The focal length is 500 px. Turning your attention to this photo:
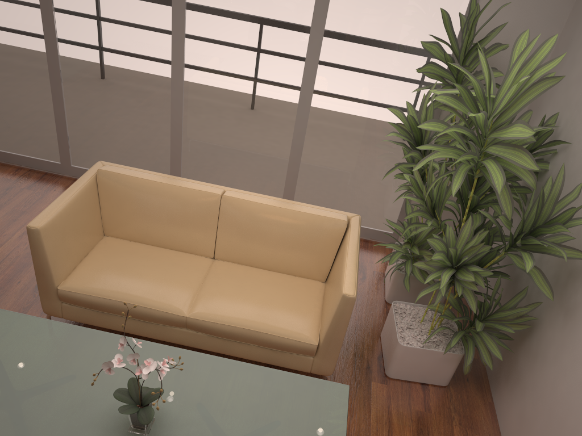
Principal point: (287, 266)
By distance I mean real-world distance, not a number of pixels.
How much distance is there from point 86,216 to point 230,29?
1.75 m

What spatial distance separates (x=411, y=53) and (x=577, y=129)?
1279 millimetres

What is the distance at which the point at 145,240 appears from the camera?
10.8ft

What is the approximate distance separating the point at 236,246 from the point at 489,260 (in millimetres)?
1570

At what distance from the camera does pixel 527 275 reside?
3.12 metres

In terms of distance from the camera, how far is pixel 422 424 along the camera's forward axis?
9.79ft

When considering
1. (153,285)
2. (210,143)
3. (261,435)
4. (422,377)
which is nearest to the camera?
(261,435)

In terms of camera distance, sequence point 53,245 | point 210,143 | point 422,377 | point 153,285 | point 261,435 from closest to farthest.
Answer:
point 261,435
point 53,245
point 153,285
point 422,377
point 210,143

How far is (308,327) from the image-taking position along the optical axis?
9.50ft

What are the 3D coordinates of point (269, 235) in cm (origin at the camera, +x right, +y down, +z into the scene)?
(-11, -20, 315)

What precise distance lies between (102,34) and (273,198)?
197 centimetres

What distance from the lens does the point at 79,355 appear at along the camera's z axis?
7.55 ft

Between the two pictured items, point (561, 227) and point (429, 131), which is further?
point (429, 131)

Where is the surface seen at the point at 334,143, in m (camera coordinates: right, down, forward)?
(0.38, -0.99, 4.06)

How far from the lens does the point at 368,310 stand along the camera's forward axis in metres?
3.74

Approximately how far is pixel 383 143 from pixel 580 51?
4.68 ft

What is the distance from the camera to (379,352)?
11.2 ft

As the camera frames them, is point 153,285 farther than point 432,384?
No

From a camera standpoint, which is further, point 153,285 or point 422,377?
point 422,377

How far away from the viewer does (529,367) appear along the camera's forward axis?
2836 mm

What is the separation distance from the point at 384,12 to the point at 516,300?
2.14 m

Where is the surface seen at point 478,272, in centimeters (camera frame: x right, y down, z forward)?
(103, 3, 269)

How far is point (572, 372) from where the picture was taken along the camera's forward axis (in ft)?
7.91
